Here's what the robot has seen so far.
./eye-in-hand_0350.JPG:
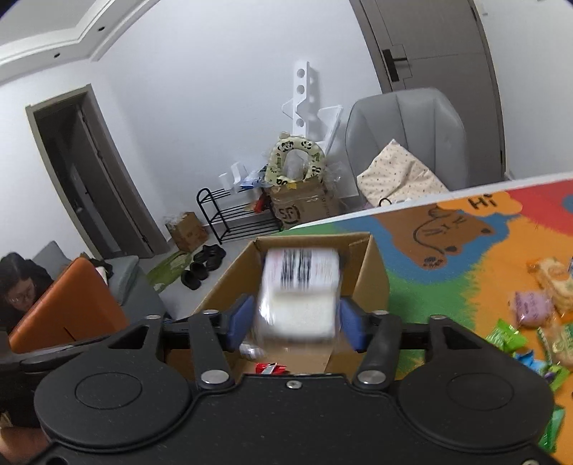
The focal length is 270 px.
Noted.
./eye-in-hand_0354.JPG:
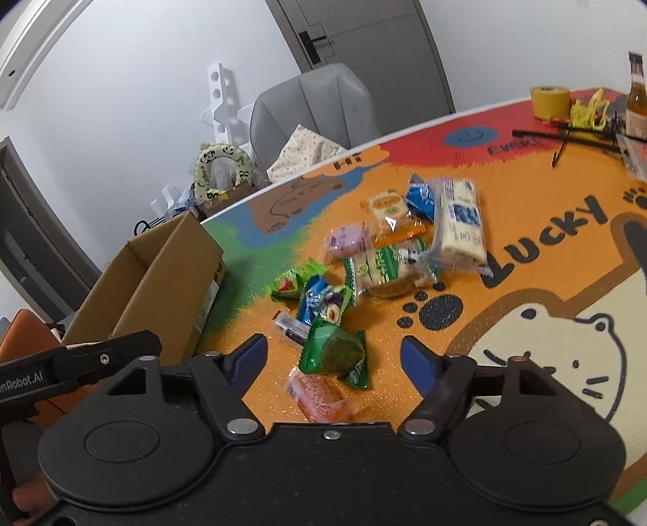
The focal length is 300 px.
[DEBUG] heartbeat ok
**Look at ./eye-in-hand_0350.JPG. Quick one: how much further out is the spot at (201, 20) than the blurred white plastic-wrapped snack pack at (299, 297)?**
about 134.0 centimetres

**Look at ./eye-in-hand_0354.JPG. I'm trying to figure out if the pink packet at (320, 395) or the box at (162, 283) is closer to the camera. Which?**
the pink packet

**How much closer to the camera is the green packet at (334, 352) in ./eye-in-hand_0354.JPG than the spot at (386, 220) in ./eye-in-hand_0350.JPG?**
27.2 centimetres

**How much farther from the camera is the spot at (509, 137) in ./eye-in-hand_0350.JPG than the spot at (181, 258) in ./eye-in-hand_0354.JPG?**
101.0 centimetres

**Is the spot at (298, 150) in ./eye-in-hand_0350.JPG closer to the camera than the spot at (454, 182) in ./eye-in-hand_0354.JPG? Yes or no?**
no

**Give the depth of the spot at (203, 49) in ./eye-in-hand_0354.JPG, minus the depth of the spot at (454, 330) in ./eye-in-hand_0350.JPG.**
134.2 centimetres

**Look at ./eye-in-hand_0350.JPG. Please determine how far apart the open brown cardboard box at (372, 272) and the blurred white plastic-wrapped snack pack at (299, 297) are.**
about 12.7 centimetres

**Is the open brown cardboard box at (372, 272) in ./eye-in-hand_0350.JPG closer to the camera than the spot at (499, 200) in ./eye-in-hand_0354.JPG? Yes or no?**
yes

